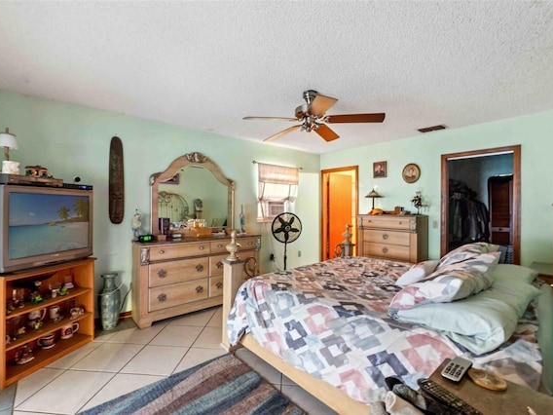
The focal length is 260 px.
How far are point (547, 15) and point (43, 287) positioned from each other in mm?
4012

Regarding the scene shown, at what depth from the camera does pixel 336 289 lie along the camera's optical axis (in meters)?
1.94

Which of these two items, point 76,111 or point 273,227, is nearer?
point 76,111

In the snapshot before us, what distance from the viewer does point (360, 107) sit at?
2635 millimetres

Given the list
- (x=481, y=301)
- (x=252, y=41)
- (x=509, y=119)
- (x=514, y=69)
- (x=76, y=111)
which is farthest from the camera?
(x=509, y=119)

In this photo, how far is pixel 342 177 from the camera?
5.80m

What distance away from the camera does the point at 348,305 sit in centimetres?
161

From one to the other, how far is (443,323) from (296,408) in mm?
1049

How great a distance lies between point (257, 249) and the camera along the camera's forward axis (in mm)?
3739

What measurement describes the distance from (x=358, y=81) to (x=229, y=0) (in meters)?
1.23

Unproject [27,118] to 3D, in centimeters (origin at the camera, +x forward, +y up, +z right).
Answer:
(233, 83, -233)

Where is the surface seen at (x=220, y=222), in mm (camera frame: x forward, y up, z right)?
(3685, -217, -811)

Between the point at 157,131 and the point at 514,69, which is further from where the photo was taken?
the point at 157,131

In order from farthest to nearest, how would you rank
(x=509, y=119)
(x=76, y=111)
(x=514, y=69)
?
(x=509, y=119) > (x=76, y=111) > (x=514, y=69)

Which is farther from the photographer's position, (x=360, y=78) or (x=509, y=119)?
(x=509, y=119)

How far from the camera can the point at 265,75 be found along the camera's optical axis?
2.01m

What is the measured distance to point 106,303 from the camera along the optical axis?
8.54ft

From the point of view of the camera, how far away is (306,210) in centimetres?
493

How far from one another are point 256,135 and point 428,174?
2.48 metres

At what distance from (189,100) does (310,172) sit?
9.68ft

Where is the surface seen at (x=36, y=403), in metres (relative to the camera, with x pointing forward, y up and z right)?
(1.60, -1.26, -1.55)

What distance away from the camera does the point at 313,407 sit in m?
1.67

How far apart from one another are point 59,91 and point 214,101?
1364mm
